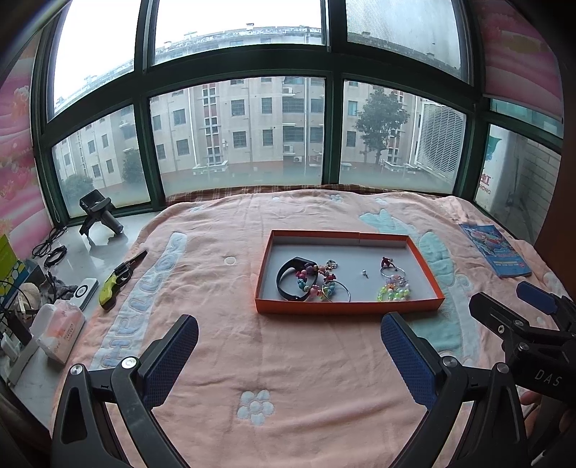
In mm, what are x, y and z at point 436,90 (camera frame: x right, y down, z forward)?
(508, -553, 480)

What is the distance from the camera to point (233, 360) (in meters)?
0.253

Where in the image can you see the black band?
(293,279)

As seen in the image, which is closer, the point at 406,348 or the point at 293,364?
the point at 406,348

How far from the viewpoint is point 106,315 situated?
0.979 feet

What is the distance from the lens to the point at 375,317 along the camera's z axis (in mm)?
306

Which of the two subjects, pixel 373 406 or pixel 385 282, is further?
pixel 385 282

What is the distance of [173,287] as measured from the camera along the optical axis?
359 millimetres

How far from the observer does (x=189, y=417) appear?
18.1 cm

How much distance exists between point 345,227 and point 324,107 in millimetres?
389

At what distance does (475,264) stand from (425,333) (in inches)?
10.87

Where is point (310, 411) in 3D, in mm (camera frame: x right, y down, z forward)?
(24, 178, 198)

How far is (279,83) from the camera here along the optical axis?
0.520m

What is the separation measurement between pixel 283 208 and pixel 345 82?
0.449 m

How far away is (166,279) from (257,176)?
0.463 metres

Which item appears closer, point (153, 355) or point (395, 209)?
point (153, 355)

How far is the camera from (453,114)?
0.560m

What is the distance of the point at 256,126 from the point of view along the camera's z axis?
1.982ft
